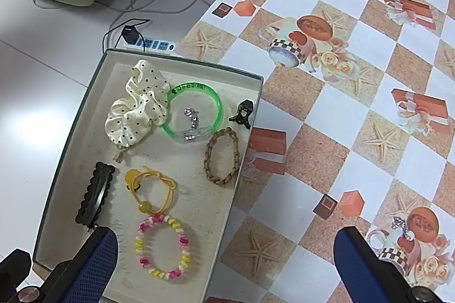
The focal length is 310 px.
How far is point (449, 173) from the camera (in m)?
0.33
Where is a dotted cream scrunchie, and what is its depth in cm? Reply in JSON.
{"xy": [131, 118], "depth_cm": 32.7}
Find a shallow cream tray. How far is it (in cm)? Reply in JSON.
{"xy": [203, 204], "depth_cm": 34.1}
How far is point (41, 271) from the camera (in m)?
0.34
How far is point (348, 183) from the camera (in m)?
0.34
